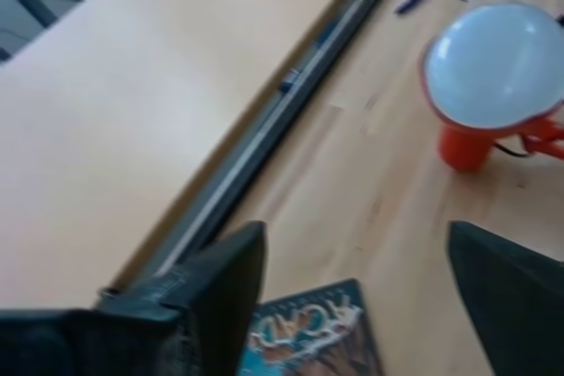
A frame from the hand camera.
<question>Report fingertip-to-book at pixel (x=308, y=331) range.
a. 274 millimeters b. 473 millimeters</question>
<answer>a. 274 millimeters</answer>
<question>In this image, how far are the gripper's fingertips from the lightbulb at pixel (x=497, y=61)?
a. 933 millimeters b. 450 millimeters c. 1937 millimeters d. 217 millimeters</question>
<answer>d. 217 millimeters</answer>
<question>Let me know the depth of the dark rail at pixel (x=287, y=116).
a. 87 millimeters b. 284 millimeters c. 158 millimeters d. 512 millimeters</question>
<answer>d. 512 millimeters</answer>
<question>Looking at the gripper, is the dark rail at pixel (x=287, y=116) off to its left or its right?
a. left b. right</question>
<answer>a. left</answer>
